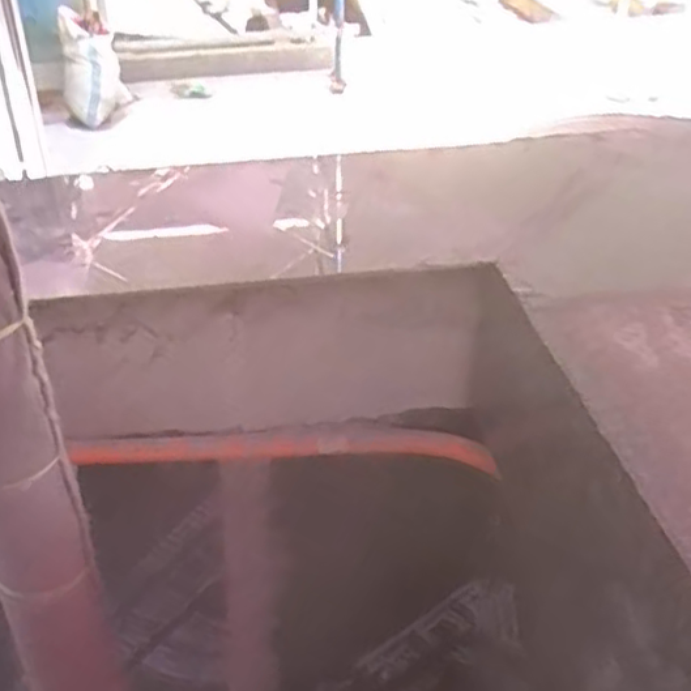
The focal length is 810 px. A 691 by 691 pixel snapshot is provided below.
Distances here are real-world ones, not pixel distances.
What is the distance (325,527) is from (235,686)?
0.266m

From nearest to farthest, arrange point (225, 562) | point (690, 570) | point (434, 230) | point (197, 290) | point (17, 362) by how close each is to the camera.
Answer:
point (690, 570), point (17, 362), point (197, 290), point (434, 230), point (225, 562)

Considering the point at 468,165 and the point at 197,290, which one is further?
the point at 468,165

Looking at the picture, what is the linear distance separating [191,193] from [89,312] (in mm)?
156

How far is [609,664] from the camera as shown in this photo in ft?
1.471

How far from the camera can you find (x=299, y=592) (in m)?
0.835

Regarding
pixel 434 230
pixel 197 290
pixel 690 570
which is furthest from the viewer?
pixel 434 230

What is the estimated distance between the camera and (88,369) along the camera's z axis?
0.633 metres

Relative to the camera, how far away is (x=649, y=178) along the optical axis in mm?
690

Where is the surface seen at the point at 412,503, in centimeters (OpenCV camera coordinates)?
(6.1, 15.0, 76.6)

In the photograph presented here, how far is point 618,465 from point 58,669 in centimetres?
39.6

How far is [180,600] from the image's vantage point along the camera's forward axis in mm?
796

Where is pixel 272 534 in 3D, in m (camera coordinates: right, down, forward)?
(-0.072, 0.185, 0.780)

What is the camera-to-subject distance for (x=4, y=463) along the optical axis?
1.440 feet

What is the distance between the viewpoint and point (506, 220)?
64.9 cm

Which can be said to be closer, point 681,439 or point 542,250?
point 681,439

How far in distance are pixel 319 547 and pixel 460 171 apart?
38.1cm

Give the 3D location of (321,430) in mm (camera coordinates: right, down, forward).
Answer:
(-21, 73, 693)

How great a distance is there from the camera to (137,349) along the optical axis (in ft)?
2.112

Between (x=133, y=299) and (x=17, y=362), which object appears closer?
(x=17, y=362)

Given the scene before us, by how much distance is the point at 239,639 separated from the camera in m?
0.866

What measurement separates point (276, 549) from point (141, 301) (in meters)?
0.312

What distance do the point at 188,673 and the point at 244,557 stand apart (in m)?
0.197
